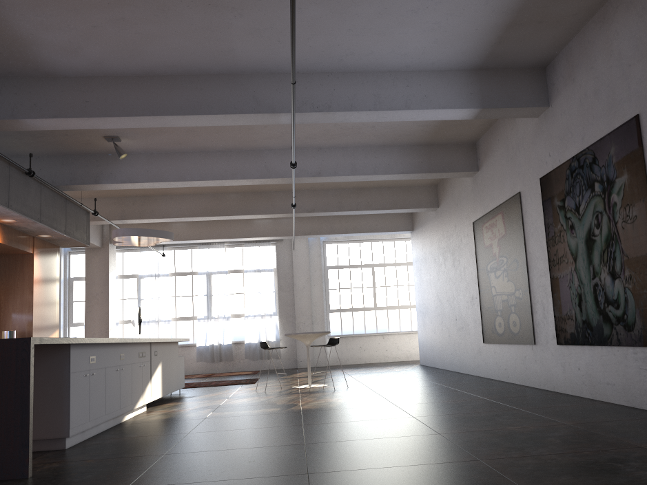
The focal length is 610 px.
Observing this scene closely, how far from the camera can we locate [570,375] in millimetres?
7072

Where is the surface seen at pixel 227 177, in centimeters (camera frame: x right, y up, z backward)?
(-156, 105, -1002)

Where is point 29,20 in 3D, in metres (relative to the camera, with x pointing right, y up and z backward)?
(-2.78, 2.10, -5.92)

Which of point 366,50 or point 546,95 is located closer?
point 366,50

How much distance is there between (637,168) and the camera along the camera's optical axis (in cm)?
554

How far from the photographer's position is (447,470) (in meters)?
3.63

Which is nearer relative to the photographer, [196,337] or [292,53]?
[292,53]

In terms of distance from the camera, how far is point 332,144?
10.0 meters

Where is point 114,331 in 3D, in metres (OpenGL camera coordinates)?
(-5.23, -2.23, -15.47)

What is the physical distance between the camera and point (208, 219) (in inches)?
514

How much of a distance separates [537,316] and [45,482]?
611 cm

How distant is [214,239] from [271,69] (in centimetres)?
895

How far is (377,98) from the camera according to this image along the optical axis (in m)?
7.27

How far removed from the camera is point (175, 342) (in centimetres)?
1027

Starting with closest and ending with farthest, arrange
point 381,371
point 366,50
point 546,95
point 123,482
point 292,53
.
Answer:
point 123,482 < point 292,53 < point 366,50 < point 546,95 < point 381,371

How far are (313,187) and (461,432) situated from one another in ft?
27.6

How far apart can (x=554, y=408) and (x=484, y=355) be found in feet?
14.2

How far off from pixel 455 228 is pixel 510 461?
8388 millimetres

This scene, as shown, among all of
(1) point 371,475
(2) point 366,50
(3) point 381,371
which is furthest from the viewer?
(3) point 381,371

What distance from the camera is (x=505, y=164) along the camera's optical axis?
8960 mm

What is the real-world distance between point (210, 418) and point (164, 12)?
4.34 m

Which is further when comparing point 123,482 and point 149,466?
point 149,466

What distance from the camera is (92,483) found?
155 inches
